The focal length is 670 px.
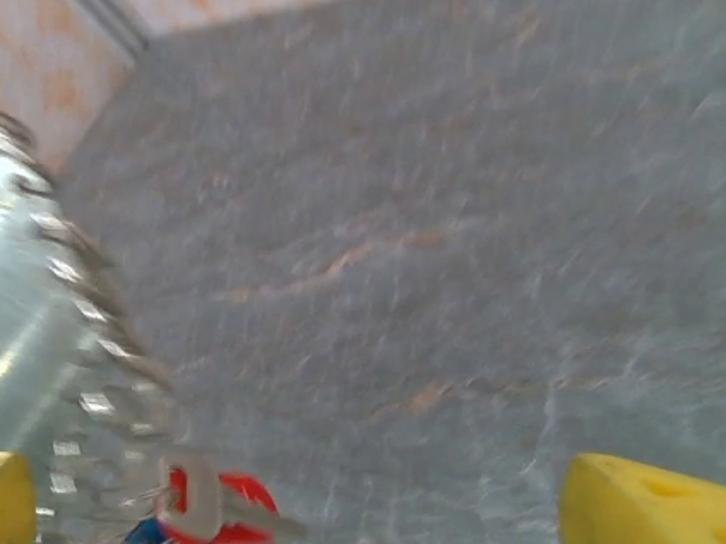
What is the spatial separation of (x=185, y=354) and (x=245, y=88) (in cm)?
27.7

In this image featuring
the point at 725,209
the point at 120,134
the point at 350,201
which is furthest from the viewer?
the point at 120,134

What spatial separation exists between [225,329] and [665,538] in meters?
0.387

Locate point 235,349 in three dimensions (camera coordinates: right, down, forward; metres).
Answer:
(-0.082, 0.050, 0.426)

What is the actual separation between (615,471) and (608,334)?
0.785 feet

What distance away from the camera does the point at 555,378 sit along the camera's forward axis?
31.4cm

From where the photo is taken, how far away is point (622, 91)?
384mm

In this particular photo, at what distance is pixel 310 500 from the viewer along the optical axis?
1.118 feet

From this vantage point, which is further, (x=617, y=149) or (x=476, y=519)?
(x=617, y=149)

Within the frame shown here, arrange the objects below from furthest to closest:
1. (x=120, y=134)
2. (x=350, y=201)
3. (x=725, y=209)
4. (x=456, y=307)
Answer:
(x=120, y=134)
(x=350, y=201)
(x=456, y=307)
(x=725, y=209)

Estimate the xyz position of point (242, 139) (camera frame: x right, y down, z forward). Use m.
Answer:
(-0.103, -0.113, 0.559)

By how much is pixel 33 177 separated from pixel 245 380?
0.299 m

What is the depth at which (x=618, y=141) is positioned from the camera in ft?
1.205

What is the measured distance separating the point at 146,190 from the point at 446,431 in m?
0.387

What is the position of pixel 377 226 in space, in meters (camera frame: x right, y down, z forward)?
(0.008, -0.029, 0.422)

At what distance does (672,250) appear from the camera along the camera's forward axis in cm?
32.0

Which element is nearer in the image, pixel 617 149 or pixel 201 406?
pixel 617 149

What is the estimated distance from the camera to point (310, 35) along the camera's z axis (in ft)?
1.961

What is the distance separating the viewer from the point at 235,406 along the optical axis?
399 mm

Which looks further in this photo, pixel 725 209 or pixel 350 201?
pixel 350 201

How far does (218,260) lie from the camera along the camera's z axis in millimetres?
483

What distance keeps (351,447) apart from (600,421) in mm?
120

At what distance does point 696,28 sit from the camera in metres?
0.383
